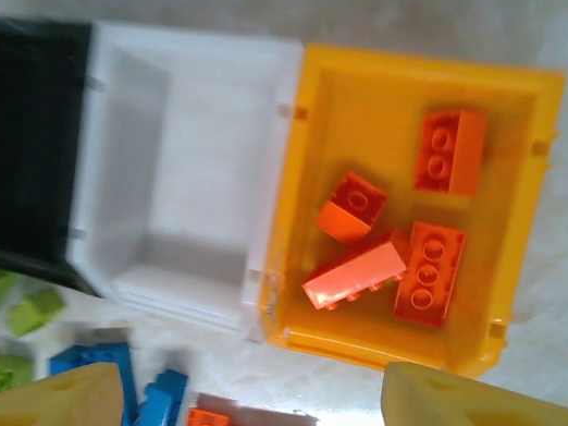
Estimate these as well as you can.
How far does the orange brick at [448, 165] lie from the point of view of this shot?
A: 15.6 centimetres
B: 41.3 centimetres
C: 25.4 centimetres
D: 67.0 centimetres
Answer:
C
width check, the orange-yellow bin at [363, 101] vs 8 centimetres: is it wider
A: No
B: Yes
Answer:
B
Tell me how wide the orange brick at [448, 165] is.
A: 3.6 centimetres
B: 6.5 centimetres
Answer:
A
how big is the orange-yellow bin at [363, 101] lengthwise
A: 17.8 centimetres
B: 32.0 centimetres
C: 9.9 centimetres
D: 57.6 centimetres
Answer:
A
